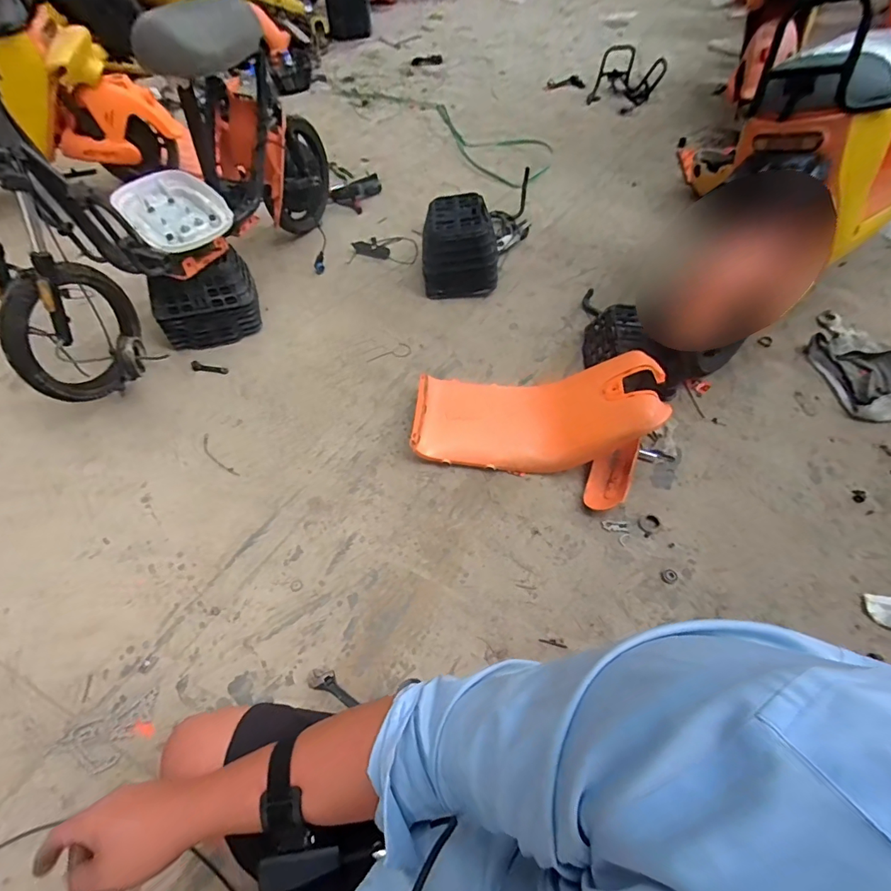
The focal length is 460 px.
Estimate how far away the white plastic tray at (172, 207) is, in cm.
137.7
